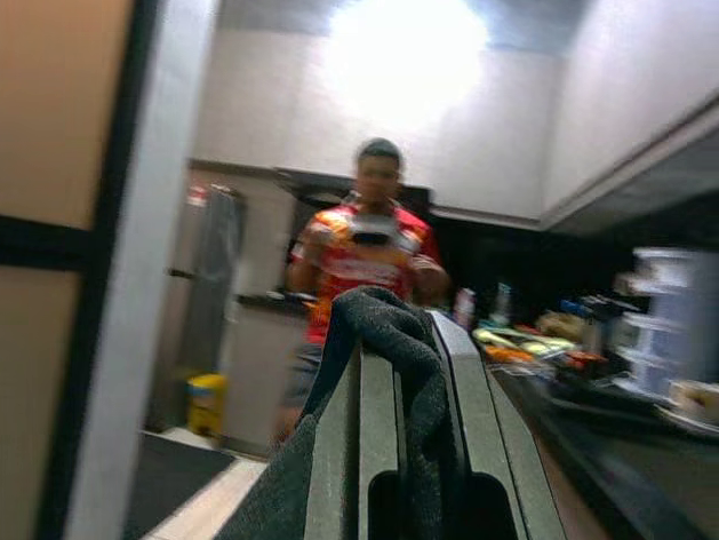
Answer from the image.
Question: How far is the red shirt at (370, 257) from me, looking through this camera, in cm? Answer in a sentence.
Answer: In camera coordinates, the red shirt at (370, 257) has a depth of 144.0 cm.

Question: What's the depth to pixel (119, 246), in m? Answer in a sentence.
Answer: From the lens, pixel (119, 246) is about 1.010 m away.

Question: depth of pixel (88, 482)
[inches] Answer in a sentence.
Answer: Looking through the camera, pixel (88, 482) is about 40.8 in away.

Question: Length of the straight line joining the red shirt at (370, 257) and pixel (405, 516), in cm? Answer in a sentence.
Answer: The distance of the red shirt at (370, 257) from pixel (405, 516) is about 137.5 cm.

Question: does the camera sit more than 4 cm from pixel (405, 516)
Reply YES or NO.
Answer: YES

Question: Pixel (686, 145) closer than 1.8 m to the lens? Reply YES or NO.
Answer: YES

